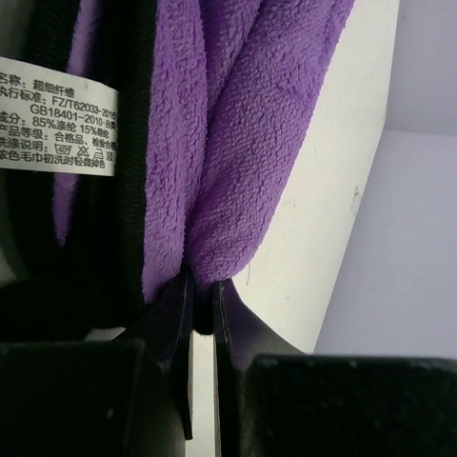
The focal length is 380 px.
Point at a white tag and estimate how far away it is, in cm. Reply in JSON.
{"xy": [34, 118], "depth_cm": 7.2}
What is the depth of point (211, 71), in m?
0.119
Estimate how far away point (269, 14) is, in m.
0.115
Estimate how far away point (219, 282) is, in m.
0.127
